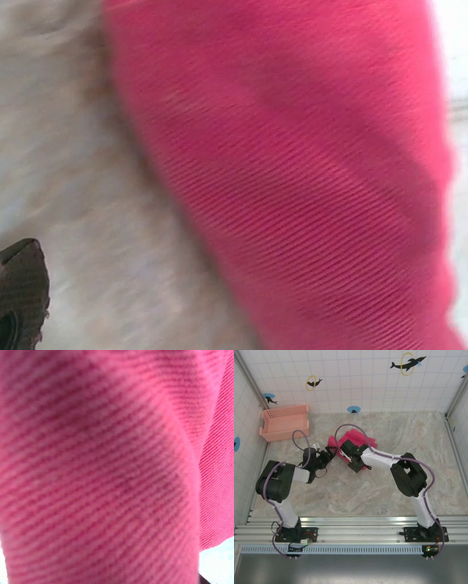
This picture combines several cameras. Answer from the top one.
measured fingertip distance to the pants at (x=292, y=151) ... 26 millimeters.
